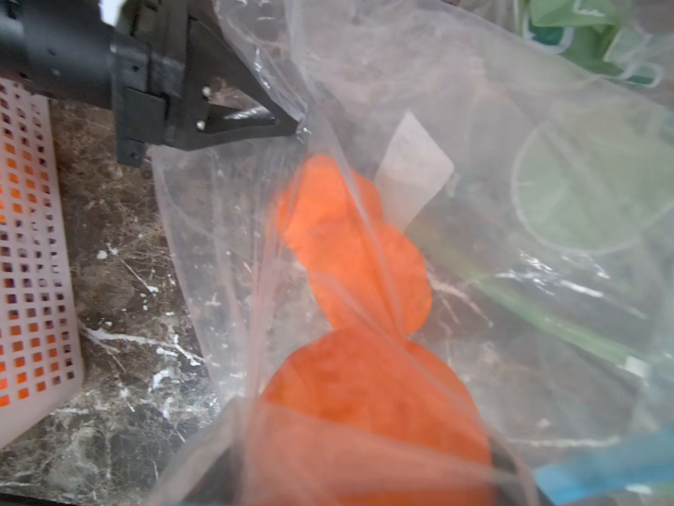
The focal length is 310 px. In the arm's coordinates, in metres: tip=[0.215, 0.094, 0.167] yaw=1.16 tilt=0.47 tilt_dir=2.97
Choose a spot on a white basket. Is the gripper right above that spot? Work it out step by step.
White basket: at (10, 136)
Spot straight below the gripper: (390, 344)
Offset right in the picture ≈ -0.285 m
Offset up in the picture ≈ 0.148 m
Picture right, in the arm's axes = (cos(yaw), sin(yaw)) = (cos(1.16), sin(1.16)) = (0.399, 0.917)
Picture up, in the arm's axes = (-sin(yaw), cos(yaw)) = (-0.917, 0.399)
Move = offset right * picture right + offset up * picture up = -0.285 * (0.399, 0.917) + 0.148 * (-0.917, 0.399) = (-0.249, -0.202) m
Goal = tip + move = (0.215, 0.094) + (-0.249, -0.202) = (-0.034, -0.108) m
Distance to move = sqrt((-0.249)^2 + (-0.202)^2) = 0.321 m
Lined up (within 0.02 m)? 0.321 >= 0.02, so no
